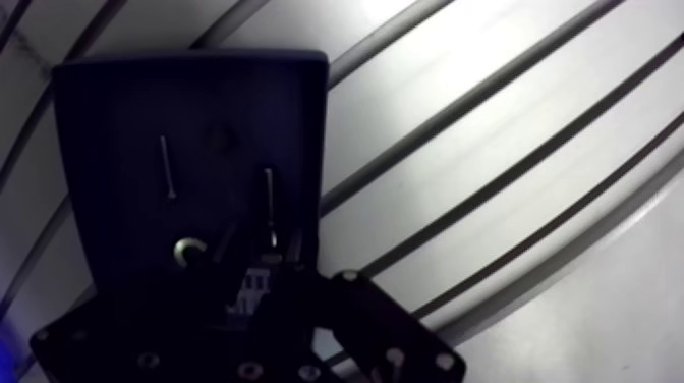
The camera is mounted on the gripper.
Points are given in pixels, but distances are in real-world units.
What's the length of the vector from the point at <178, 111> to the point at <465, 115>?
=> Straight line: 13.9 centimeters.
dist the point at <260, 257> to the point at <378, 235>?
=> approx 6.5 centimeters
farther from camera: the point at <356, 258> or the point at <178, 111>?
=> The point at <356, 258> sits farther back.
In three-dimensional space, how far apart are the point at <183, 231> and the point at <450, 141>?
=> I get 14.7 centimeters.
